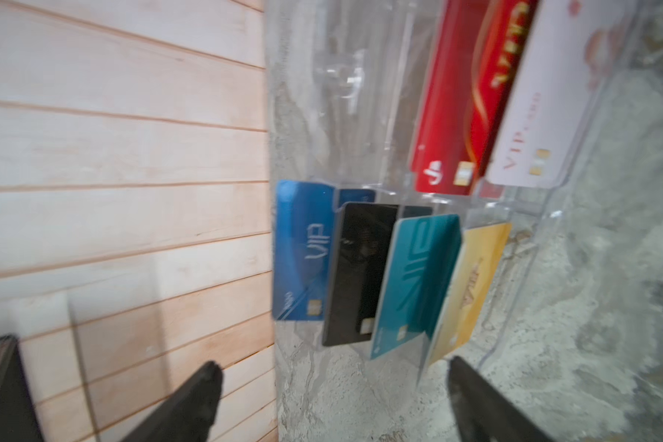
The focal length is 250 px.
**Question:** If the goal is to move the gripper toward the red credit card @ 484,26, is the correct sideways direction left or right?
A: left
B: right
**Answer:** B: right

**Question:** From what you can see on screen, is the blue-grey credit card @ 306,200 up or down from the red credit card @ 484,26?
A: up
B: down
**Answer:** B: down

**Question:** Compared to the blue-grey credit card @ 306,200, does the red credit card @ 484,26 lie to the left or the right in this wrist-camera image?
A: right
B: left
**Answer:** A: right

